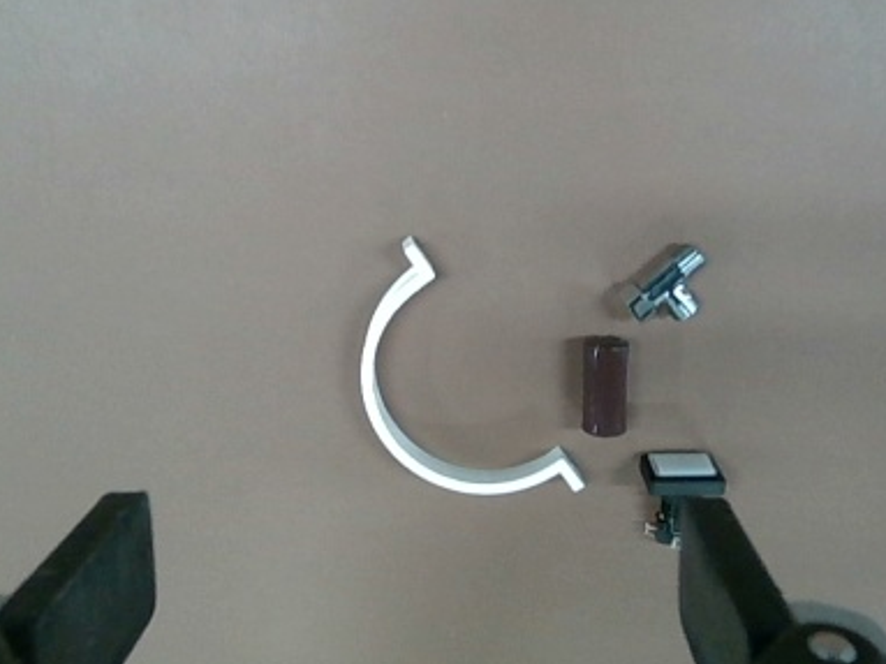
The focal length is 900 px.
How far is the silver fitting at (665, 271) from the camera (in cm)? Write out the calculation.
Real size ~ 4.5 cm
Endpoints: (659, 314), (670, 247)
Size in the image = sqrt((670 - 659)**2 + (314 - 247)**2) = 68 px
Depth = focal length * real size / size in the image = 900 * 4.5 / 68 = 59.6 cm
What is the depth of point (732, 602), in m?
0.117
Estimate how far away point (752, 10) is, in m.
0.575
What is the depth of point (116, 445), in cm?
59.3
